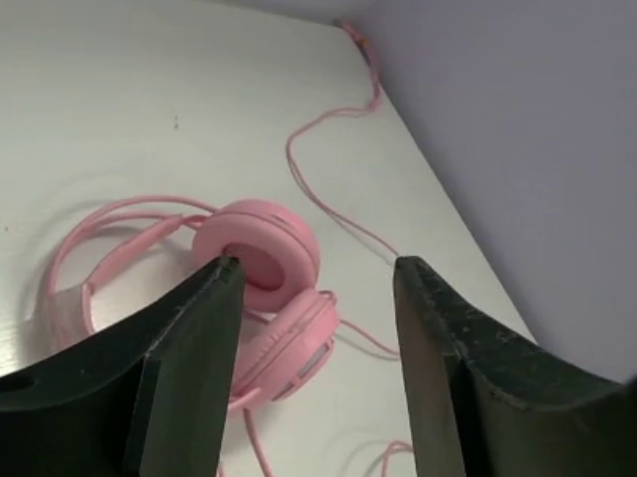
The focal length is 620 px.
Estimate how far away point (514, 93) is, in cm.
90.1
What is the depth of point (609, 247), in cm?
84.3
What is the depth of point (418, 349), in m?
0.11
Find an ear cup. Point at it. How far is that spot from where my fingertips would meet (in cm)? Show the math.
Where the fingertips would meet: pixel (315, 265), depth ~ 14.9 cm
Ear cup: pixel (291, 348), depth ~ 43.1 cm
Ahead = object depth - fingertip depth = 43.1 - 14.9 = 28.2 cm
Right of the fingertips ~ -2.8 cm
Down from the fingertips ~ 8.8 cm
Distance = sqrt(ahead**2 + right**2 + down**2) = sqrt(28.2**2 + (-2.8)**2 + 8.8**2) = 29.7 cm
